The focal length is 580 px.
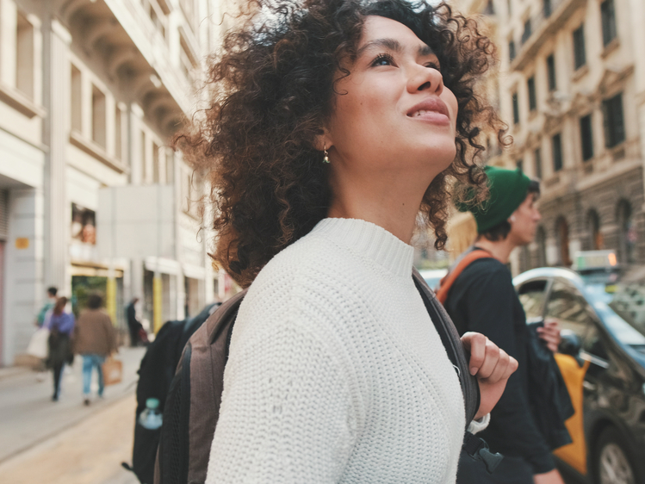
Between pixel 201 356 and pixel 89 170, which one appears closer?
pixel 201 356

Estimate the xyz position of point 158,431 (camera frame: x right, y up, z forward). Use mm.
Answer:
(-692, -795, 2436)

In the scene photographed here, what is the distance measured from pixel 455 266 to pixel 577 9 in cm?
2463

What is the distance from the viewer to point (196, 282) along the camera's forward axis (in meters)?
29.8

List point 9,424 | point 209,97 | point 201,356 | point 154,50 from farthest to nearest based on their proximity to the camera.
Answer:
point 154,50 → point 9,424 → point 209,97 → point 201,356

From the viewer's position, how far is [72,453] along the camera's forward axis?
5933 millimetres

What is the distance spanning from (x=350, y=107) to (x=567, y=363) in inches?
149

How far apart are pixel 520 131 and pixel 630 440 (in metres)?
29.8

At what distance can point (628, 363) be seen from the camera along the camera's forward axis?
3.56 m

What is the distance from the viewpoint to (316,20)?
4.40ft

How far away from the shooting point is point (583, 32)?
905 inches

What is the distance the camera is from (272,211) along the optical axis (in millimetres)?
1292

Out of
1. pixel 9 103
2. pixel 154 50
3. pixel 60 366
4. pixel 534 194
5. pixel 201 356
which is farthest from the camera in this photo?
pixel 154 50

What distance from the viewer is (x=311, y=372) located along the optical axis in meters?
0.73

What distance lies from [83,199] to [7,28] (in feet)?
14.7

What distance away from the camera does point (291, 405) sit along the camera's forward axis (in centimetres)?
71

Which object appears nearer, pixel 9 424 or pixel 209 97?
pixel 209 97

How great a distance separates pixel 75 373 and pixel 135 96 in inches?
397

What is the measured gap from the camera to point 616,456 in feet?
11.7

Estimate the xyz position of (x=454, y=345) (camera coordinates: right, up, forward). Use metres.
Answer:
(0.27, -0.21, 1.19)

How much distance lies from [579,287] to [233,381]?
417cm

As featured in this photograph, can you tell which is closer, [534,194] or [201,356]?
[201,356]

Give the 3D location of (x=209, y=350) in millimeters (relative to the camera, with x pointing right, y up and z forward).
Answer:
(-193, -186, 991)
